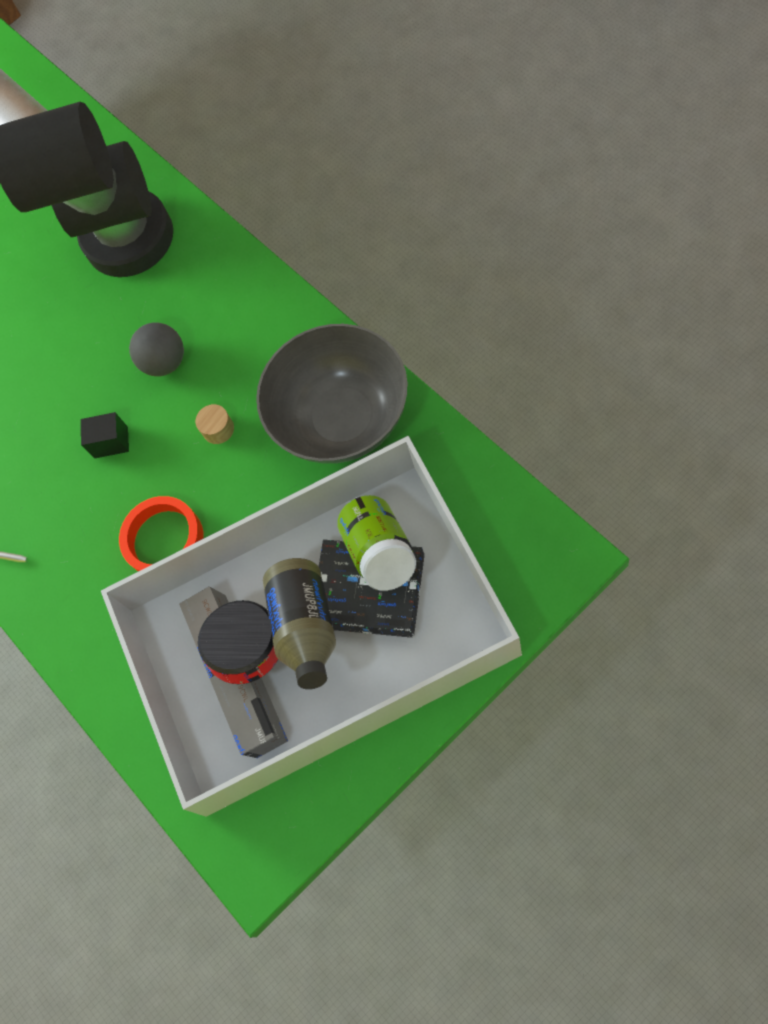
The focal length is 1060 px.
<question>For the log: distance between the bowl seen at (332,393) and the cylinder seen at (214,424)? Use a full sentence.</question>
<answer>The segment joining the bowl seen at (332,393) and the cylinder seen at (214,424) has a length of 0.15 metres.</answer>
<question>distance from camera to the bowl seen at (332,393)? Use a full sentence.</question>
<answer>The camera depth at the bowl seen at (332,393) is 1.29 metres.</answer>
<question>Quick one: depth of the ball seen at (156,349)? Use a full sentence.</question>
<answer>Looking through the camera, the ball seen at (156,349) is about 1.29 metres away.</answer>
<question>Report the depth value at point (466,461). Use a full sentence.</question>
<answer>Relative to the camera, point (466,461) sits at a depth of 1.24 metres.</answer>
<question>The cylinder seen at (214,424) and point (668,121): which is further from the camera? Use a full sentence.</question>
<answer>Of the cylinder seen at (214,424) and point (668,121), the more remote from the camera is point (668,121).</answer>
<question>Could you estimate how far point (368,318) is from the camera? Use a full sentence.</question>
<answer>The depth of point (368,318) is 2.12 metres.</answer>
